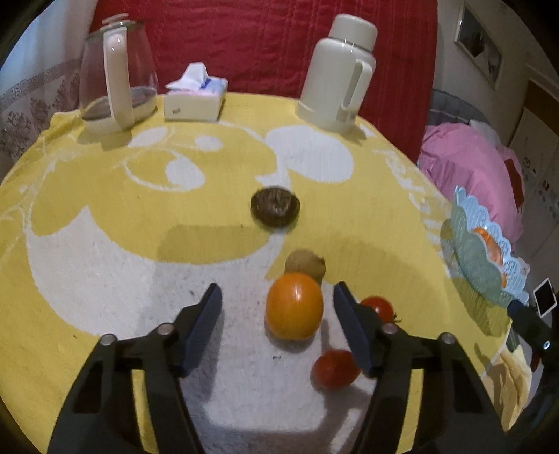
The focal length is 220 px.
The depth of the dark round fruit @ (275,209) is 0.18 m.
The depth of the orange round fruit @ (294,306) is 0.11 m.
The depth of point (126,206) is 0.17 m.
The depth of the brown kiwi-like fruit @ (305,266) is 0.14 m.
The depth of the tissue box @ (196,98) is 0.27 m.
The depth of point (159,106) is 0.31 m.
Between point (353,153) and point (200,242), the object deeper in the scene is point (353,153).
